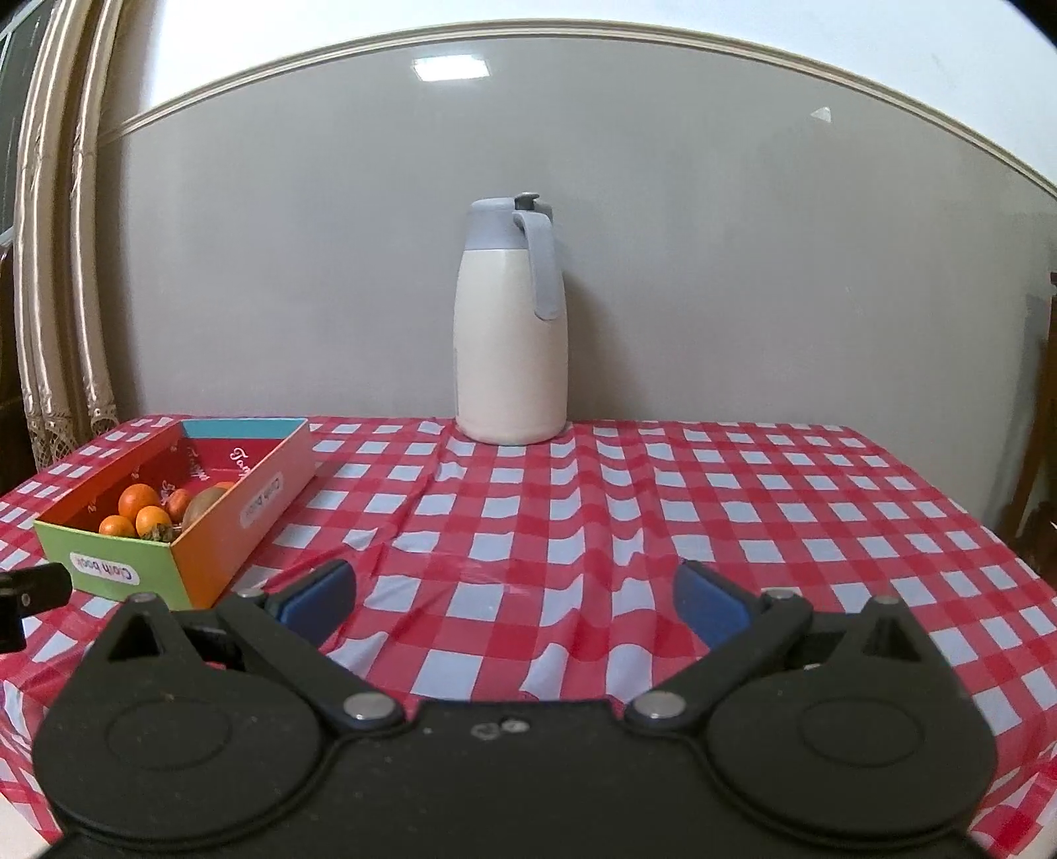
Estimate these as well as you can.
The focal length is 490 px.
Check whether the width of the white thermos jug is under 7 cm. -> No.
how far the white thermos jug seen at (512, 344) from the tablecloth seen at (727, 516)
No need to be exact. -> 27 cm.
